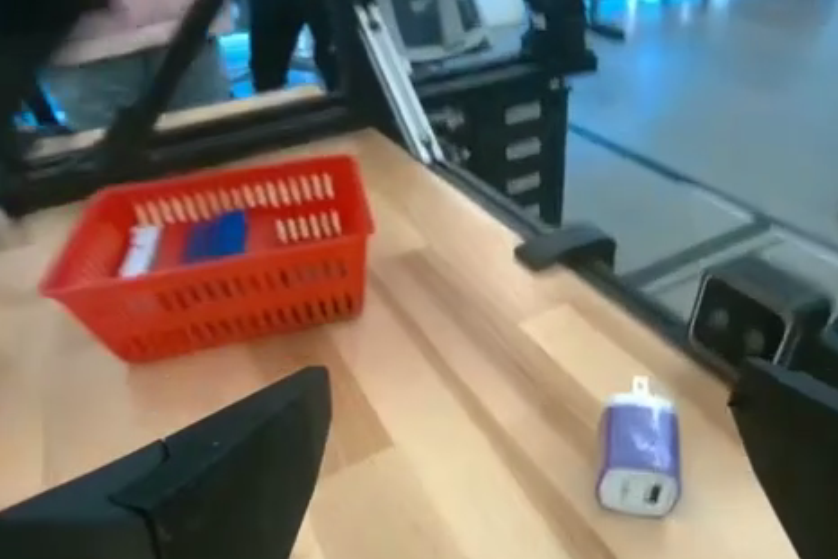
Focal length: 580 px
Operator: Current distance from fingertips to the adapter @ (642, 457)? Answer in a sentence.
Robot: Right now, the adapter @ (642, 457) is 11.3 centimetres from the gripper tips.
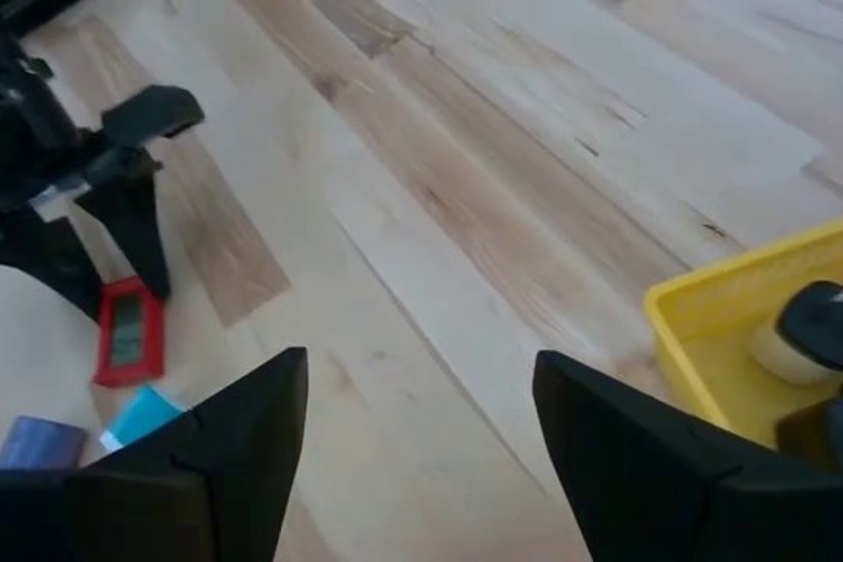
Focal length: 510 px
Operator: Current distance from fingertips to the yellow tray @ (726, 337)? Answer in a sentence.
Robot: Right now, the yellow tray @ (726, 337) is 18.7 centimetres from the gripper tips.
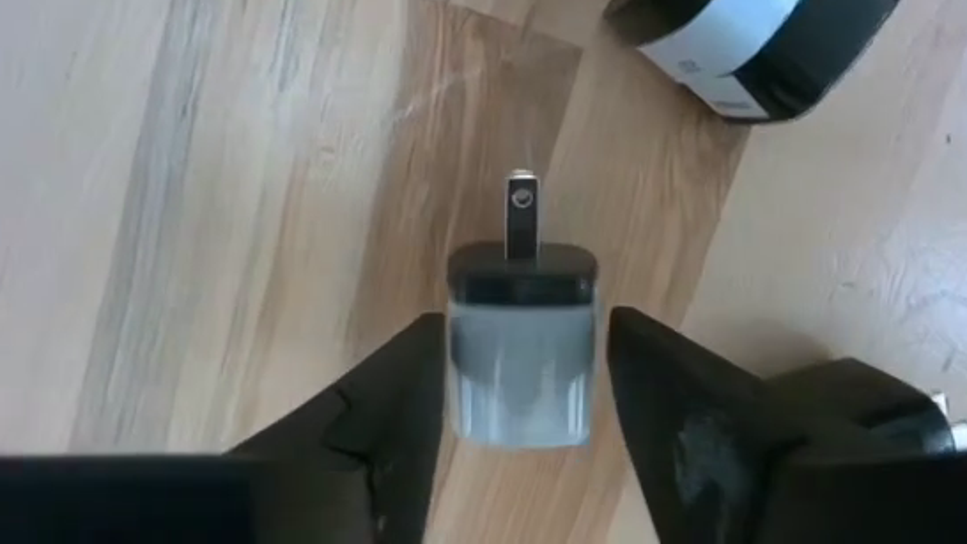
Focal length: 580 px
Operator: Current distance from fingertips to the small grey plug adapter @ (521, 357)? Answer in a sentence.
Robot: Right now, the small grey plug adapter @ (521, 357) is 0.8 centimetres from the gripper tips.
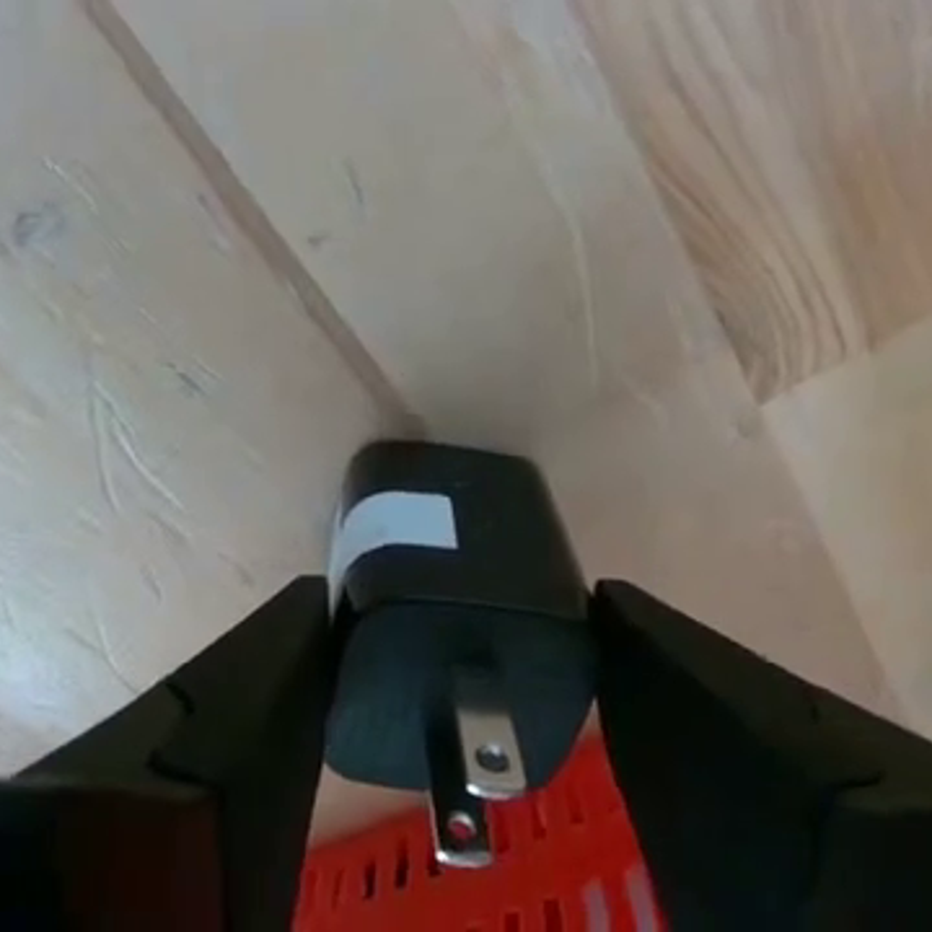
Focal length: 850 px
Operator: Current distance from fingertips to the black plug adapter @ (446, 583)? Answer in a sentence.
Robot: Right now, the black plug adapter @ (446, 583) is 1.4 centimetres from the gripper tips.
